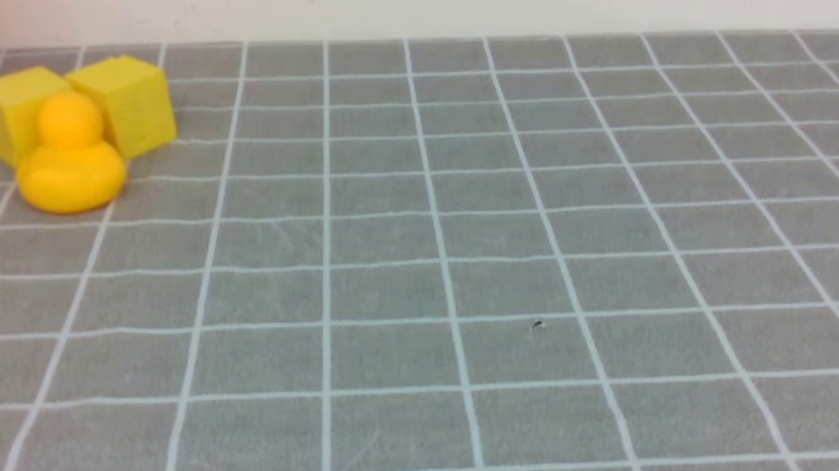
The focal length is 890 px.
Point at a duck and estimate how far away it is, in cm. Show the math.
Pixel: (74, 173)
Endpoints: (40, 107), (87, 209)
Apparent span = √((87 − 40)² + (209 − 107)²) = 112 px
Physical span ≈ 5.0 cm
Distance = focal length × physical span ÷ apparent span = 890 × 5.0 ÷ 112 = 39.7 cm
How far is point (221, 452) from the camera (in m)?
0.297
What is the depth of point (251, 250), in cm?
39.0
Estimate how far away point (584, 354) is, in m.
0.340
